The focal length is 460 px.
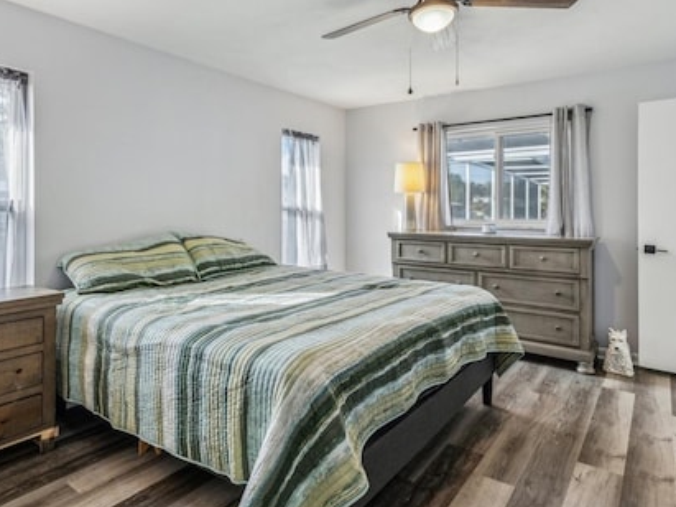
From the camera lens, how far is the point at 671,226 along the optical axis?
3.90 meters

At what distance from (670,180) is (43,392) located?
179 inches

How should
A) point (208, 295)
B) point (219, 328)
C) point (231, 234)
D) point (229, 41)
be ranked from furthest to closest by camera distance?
point (231, 234), point (229, 41), point (208, 295), point (219, 328)

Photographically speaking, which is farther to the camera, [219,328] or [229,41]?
[229,41]

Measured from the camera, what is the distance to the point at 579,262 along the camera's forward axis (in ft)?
13.0

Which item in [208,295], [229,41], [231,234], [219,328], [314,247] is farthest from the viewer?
[314,247]

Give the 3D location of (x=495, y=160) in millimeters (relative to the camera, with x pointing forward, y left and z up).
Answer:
(4870, -1573, 960)

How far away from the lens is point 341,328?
2070mm

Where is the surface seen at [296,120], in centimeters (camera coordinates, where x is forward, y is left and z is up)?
(487, 46, 144)

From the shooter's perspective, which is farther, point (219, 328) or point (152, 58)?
point (152, 58)

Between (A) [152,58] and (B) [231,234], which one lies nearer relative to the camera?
(A) [152,58]

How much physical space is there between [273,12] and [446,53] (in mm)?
1558

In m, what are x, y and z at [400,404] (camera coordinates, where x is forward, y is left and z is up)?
(1.97, -0.24, -0.60)

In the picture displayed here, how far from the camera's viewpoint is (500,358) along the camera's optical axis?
3.10 meters

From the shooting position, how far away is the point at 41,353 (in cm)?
226

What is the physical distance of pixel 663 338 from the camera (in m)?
3.98

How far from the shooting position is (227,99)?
4003mm

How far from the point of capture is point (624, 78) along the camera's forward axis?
419 cm

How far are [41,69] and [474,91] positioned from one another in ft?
13.0

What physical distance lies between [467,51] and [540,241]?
165 centimetres

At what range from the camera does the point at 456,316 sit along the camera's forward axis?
256 cm

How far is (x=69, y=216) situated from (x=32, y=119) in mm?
648

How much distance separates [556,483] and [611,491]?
21cm
